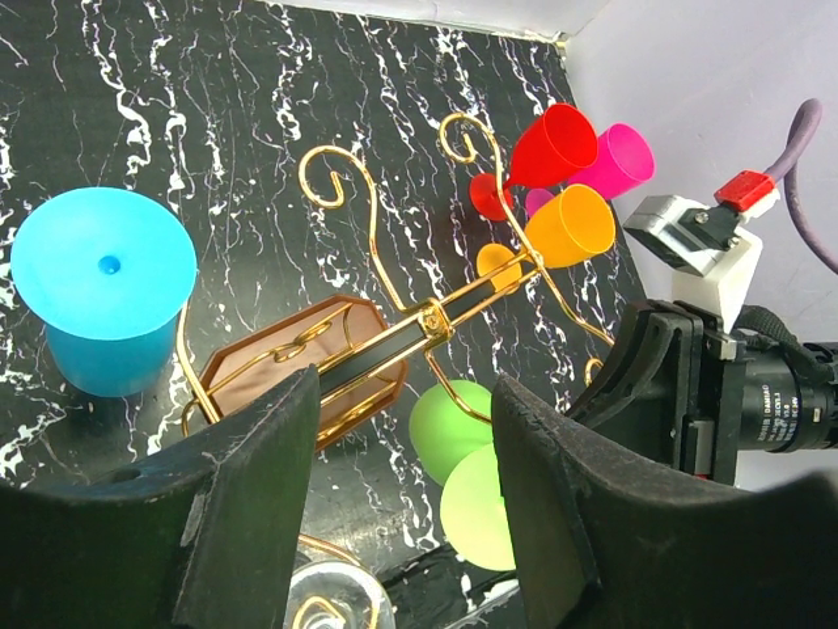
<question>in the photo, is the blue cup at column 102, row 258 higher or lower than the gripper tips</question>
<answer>higher</answer>
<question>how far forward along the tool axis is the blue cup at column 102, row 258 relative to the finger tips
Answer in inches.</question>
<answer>3.6 inches</answer>
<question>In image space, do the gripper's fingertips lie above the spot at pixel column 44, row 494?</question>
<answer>yes</answer>
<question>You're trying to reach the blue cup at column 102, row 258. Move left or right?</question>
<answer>left</answer>
